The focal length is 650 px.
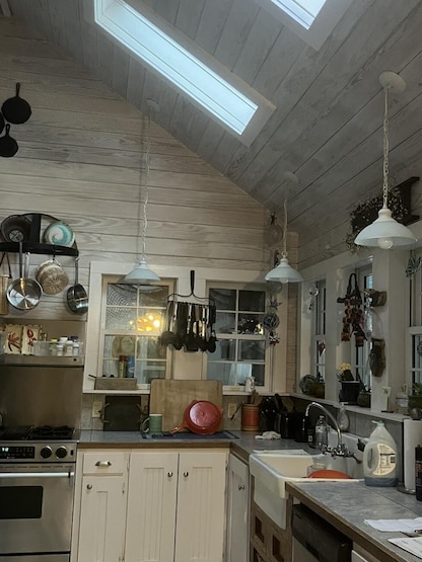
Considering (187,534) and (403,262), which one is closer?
(403,262)

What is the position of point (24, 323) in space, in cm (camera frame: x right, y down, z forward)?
(-130, 30, 460)

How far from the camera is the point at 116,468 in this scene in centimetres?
410

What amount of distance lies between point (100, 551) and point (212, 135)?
2.80m

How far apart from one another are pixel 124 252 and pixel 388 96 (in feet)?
8.46

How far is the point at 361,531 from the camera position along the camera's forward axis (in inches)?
82.5

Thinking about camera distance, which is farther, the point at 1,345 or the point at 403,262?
the point at 1,345

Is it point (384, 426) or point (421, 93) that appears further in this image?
point (384, 426)

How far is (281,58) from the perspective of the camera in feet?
9.96

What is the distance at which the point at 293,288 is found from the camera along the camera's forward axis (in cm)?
509

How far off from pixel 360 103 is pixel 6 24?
3121 mm

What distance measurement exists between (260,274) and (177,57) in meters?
1.77

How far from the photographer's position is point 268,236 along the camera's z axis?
507 cm

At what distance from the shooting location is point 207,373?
497 centimetres

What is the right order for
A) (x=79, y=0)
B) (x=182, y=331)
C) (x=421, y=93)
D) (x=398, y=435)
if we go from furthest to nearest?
(x=182, y=331) > (x=79, y=0) > (x=398, y=435) > (x=421, y=93)

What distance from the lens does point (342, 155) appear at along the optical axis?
351cm

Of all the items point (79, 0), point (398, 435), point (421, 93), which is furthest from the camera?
point (79, 0)

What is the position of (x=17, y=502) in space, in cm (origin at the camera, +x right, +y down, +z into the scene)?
(-116, 134, 395)

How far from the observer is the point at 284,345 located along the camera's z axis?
502 cm

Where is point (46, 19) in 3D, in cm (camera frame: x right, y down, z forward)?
(-115, -183, 456)

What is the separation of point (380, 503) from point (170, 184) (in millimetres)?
3080

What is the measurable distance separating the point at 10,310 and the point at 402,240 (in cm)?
299

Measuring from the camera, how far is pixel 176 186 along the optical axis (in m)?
4.98
